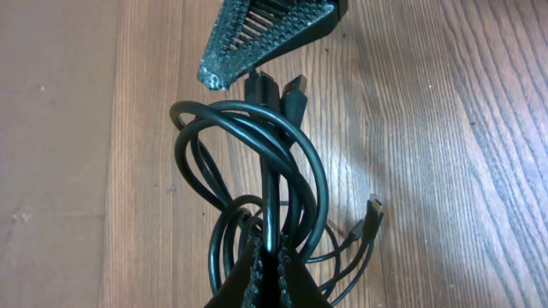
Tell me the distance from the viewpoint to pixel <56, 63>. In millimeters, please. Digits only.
445
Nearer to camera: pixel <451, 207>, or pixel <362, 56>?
pixel <451, 207>
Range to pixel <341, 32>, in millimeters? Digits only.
342
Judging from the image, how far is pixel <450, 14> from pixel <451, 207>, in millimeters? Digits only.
202
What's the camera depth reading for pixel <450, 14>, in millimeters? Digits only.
291
